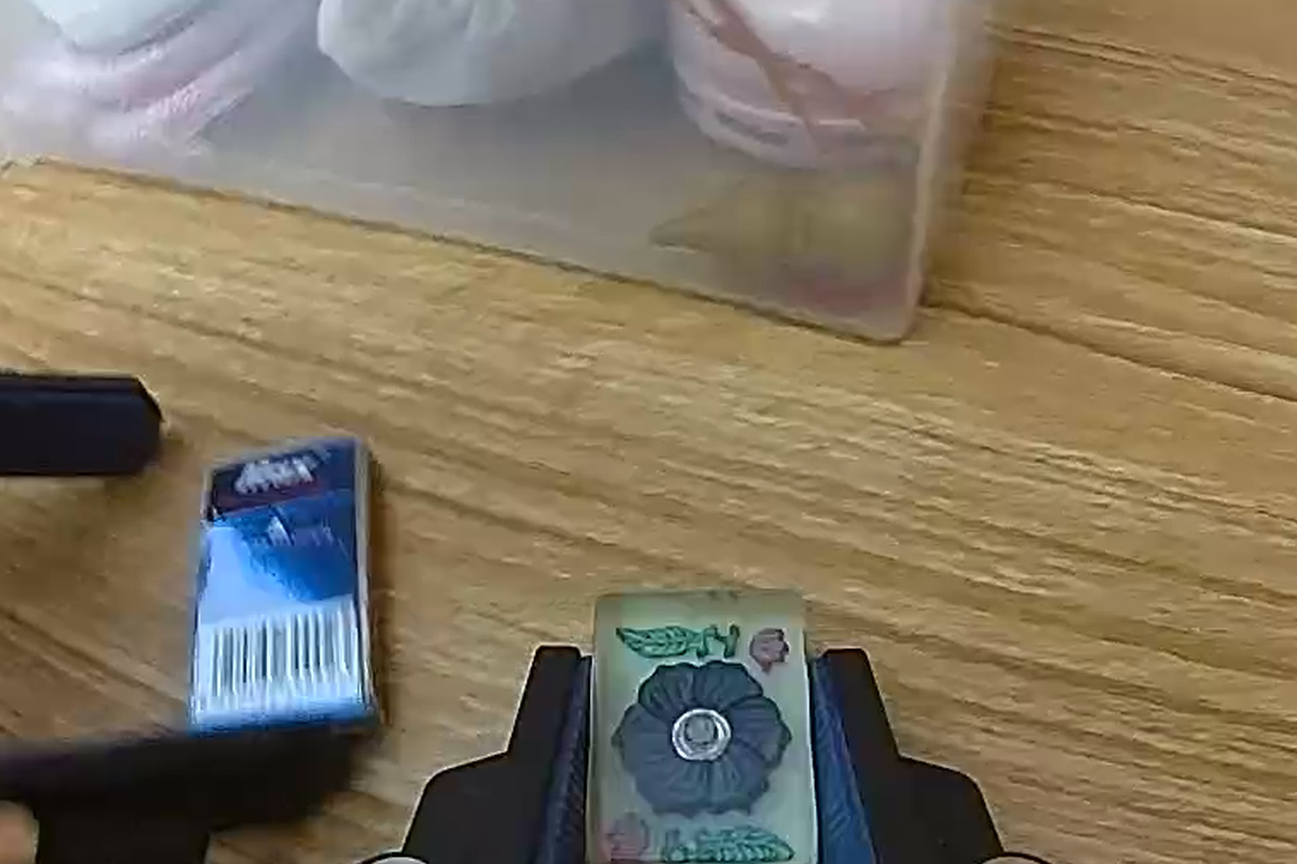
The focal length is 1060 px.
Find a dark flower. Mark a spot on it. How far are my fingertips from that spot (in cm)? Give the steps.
Where the fingertips would meet: pixel (699, 711), depth ≈ 12.9 cm
Dark flower: pixel (702, 741), depth ≈ 11.6 cm
Ahead = object depth - fingertip depth = 11.6 - 12.9 = -1.3 cm
Right of the fingertips ≈ 0.0 cm
Down from the fingertips ≈ 0.0 cm
Total distance = sqrt(ahead^2 + right^2 + down^2) = sqrt((-1.3)^2 + 0.0^2 + 0.0^2) = 1.3 cm
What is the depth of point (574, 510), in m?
0.153
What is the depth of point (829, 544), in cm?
14.5
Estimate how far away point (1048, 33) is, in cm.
22.2
